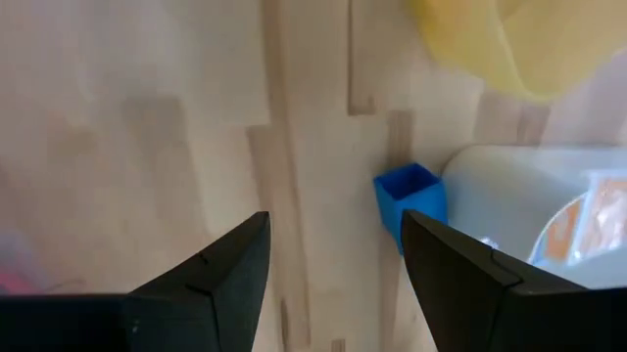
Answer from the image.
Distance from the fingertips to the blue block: 3.8 in.
